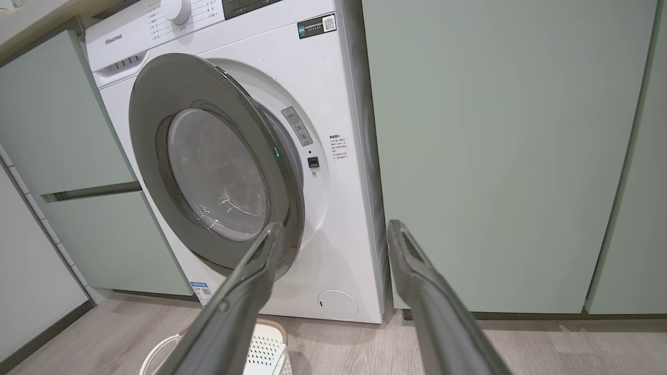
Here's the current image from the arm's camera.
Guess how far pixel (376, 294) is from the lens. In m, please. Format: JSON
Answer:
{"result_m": 0.622}
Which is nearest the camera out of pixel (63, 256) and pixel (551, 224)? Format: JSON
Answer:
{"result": "pixel (551, 224)"}
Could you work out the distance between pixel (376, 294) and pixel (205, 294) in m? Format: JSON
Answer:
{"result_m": 0.552}
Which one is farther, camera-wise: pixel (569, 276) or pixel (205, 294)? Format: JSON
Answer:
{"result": "pixel (205, 294)"}
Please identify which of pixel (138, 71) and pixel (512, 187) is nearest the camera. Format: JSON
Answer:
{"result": "pixel (512, 187)"}
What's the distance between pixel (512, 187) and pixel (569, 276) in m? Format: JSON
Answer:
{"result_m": 0.245}
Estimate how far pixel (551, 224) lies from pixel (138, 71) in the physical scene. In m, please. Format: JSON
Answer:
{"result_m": 0.903}
